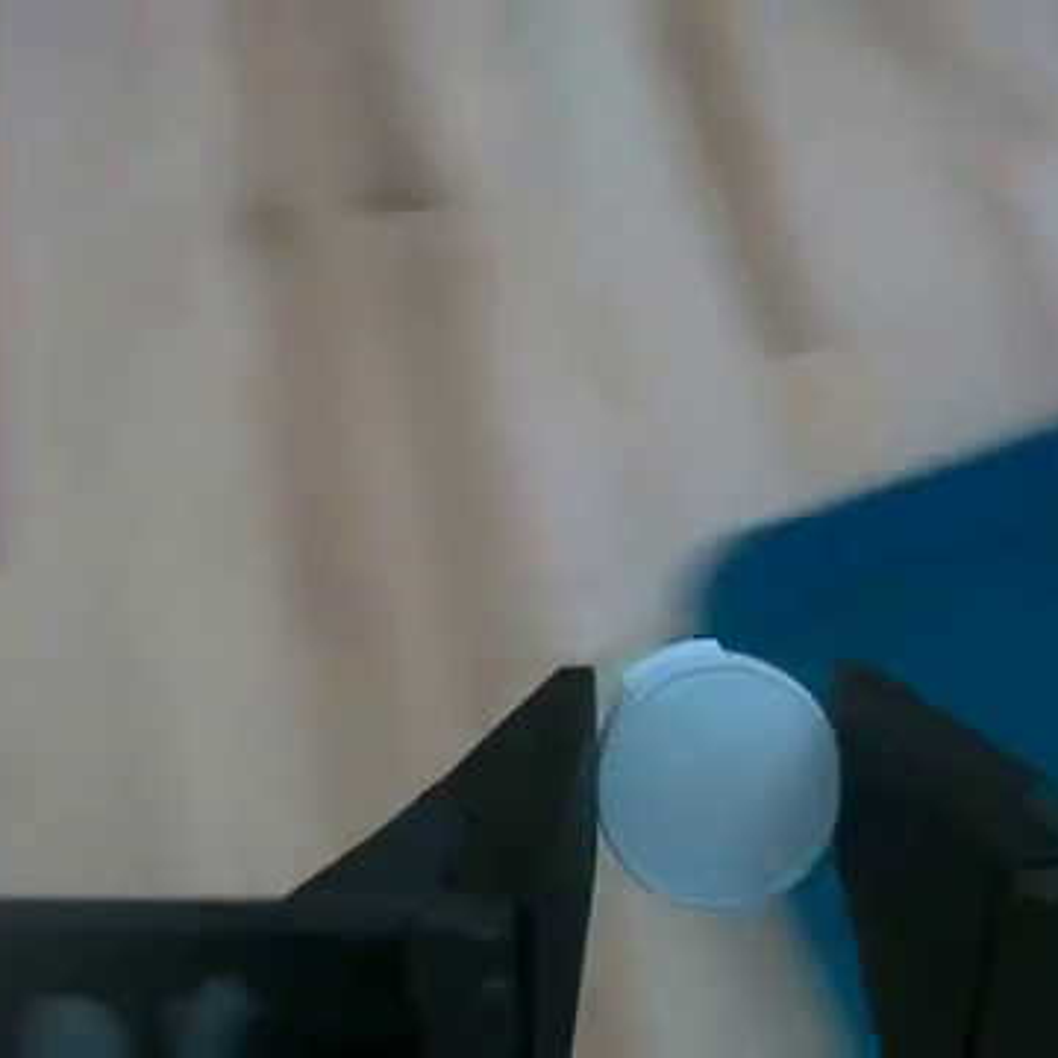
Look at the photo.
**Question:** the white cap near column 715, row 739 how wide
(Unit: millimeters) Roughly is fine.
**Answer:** 24 mm

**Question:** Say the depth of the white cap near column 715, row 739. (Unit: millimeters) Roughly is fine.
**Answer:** 93 mm

